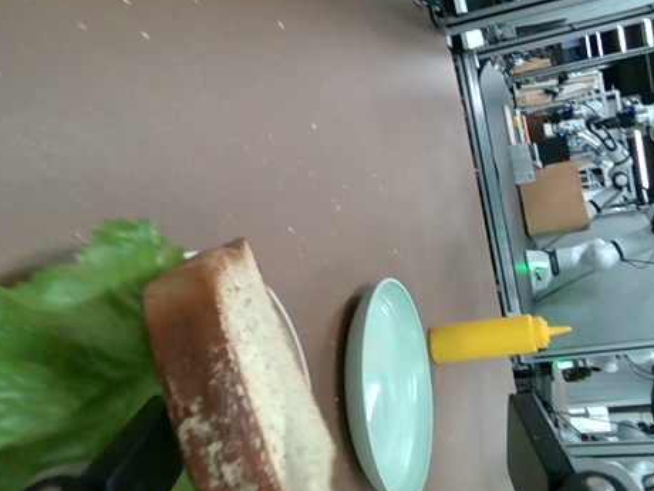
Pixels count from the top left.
To reach the slice, the hand has to go left.
